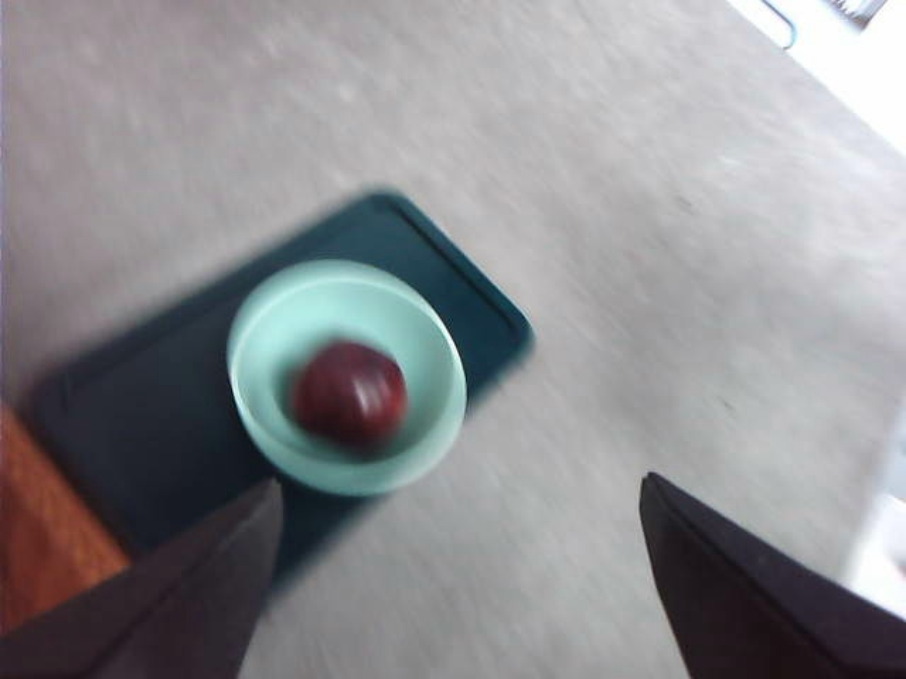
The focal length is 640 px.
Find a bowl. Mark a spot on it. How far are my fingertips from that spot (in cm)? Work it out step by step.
Where the fingertips would meet: pixel (469, 494), depth ≈ 12.3 cm
Bowl: pixel (292, 318), depth ≈ 36.5 cm
Ahead = object depth − fingertip depth = 36.5 − 12.3 = 24.2 cm
Right of the fingertips ≈ -9.8 cm
Down from the fingertips ≈ -4.2 cm
Distance = √(ahead² + right² + down²) = √(24.2² + (-9.8)² + (-4.2)²) = 26.4 cm
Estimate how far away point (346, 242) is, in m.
0.442
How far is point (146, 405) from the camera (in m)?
0.349
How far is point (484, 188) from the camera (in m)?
0.509
